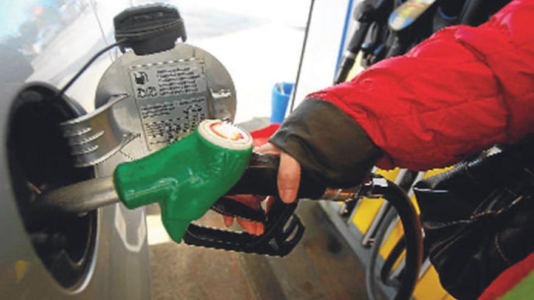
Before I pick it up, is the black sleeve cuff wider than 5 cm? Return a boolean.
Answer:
True
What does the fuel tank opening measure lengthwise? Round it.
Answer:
Approx. 18 cm
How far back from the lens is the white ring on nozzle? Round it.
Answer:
Approx. 32 cm
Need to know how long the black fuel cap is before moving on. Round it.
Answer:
Approx. 7 cm
